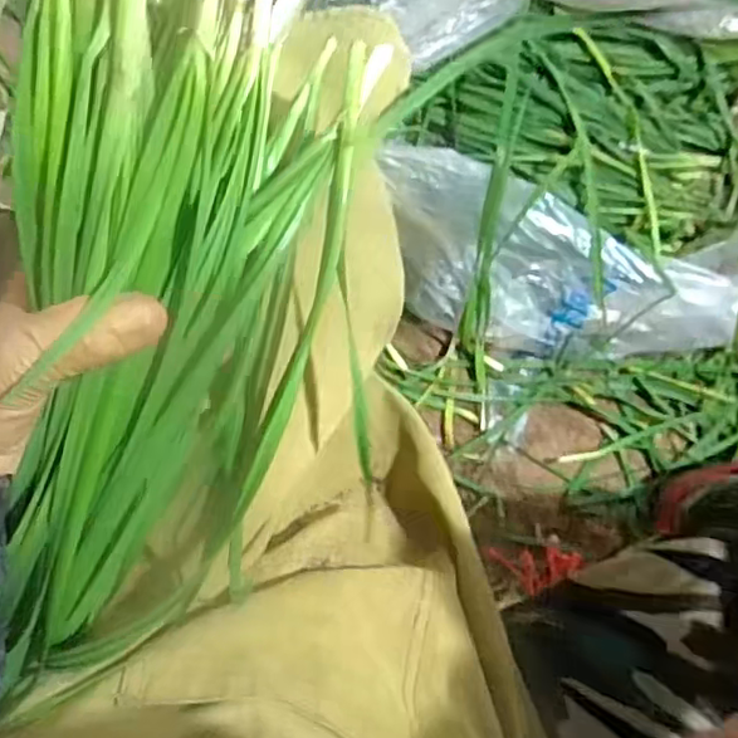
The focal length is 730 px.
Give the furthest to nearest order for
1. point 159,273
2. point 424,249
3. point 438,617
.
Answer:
point 424,249
point 438,617
point 159,273

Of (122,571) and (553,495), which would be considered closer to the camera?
(122,571)

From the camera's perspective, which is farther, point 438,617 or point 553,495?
point 553,495

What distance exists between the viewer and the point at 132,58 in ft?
0.77

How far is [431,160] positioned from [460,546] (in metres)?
0.44

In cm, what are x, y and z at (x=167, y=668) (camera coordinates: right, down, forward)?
(-9.0, 13.5, 30.7)

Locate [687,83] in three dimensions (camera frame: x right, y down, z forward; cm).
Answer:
(33.3, -30.5, 88.7)

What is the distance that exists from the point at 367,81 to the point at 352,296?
0.290ft

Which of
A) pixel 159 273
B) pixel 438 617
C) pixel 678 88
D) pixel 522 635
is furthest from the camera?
pixel 678 88

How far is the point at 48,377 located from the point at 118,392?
0.03 meters

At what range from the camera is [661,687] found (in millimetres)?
436

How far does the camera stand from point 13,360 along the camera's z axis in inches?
9.84

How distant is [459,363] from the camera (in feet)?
2.82

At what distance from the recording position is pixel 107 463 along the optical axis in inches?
11.08

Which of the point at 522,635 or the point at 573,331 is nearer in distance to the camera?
the point at 522,635

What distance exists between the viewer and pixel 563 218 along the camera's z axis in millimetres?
819

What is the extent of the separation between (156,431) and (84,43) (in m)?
0.14

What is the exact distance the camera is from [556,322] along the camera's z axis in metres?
0.87

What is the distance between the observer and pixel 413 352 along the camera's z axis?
33.39 inches

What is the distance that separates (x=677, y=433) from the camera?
0.93 meters

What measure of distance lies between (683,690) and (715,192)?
610mm

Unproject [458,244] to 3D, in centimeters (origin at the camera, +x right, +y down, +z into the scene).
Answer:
(8.6, -12.7, 80.4)

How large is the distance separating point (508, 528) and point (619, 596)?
39.1 cm
